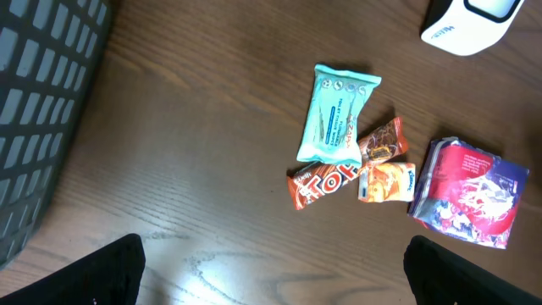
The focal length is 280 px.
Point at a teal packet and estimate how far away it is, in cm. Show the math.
Pixel: (343, 87)
Opposite edges: (329, 163), (348, 71)
Span in the image = √((348 − 329)² + (163 − 71)²) = 94 px
Real span ≈ 12.1 cm
Distance = focal length × real span ÷ span in the image = 280 × 12.1 ÷ 94 = 36.0 cm
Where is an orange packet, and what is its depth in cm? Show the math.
Pixel: (388, 178)
Opposite edges: (359, 182), (414, 182)
Span in the image = 414 − 359 = 55 px
Real span ≈ 7.3 cm
Distance = focal length × real span ÷ span in the image = 280 × 7.3 ÷ 55 = 37.2 cm
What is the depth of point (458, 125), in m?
0.420
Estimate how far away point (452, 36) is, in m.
0.369
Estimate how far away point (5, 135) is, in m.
0.215
